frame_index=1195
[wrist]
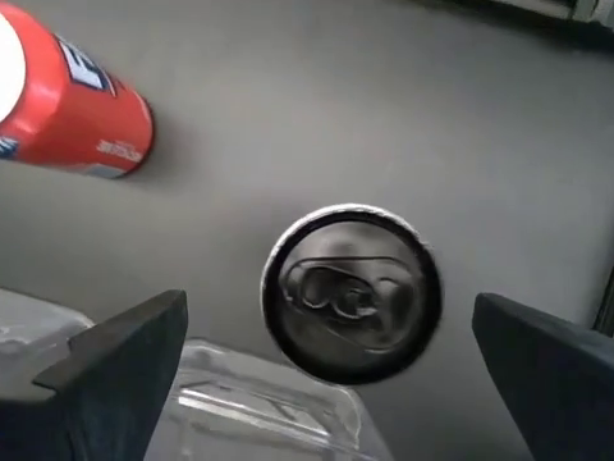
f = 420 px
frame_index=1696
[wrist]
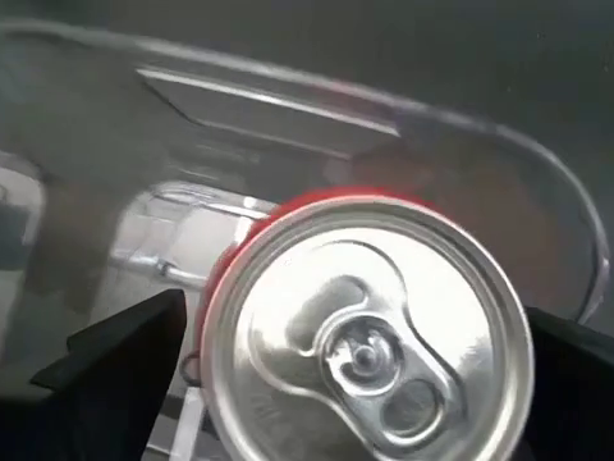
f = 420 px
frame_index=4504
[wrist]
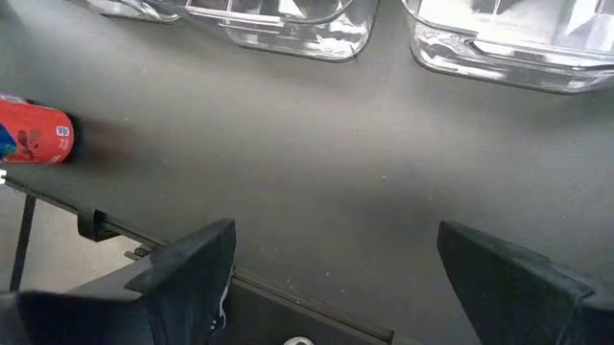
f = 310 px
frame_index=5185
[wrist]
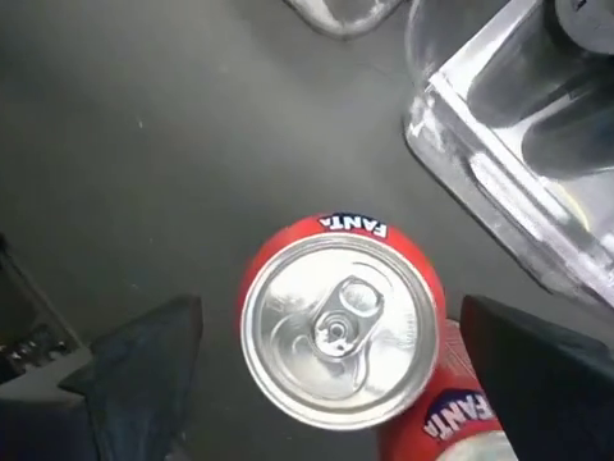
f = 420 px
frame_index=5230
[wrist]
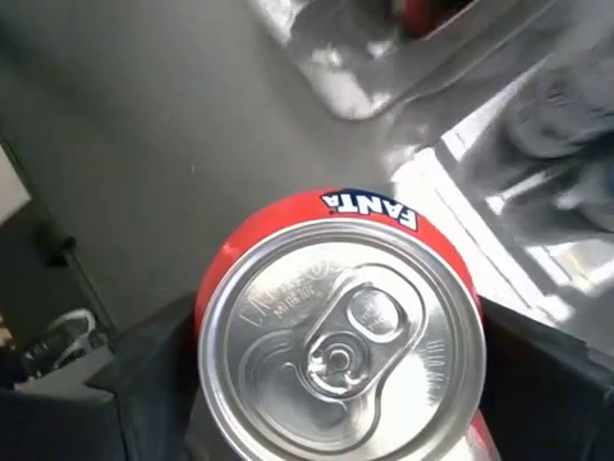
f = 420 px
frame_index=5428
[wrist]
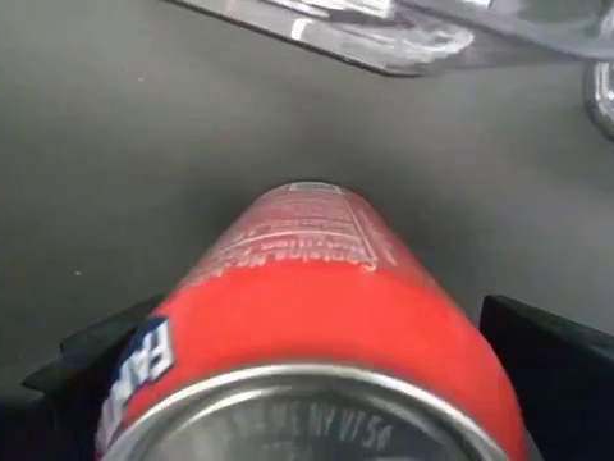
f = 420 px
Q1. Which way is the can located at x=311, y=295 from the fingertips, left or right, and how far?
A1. Left by 0.3 inches.

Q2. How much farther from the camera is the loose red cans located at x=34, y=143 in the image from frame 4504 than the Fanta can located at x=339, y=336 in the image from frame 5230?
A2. 9.6 inches.

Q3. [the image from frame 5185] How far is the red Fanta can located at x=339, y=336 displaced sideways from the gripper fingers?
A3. Right by 0.1 inches.

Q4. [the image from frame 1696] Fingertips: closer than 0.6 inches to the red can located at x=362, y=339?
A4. No.

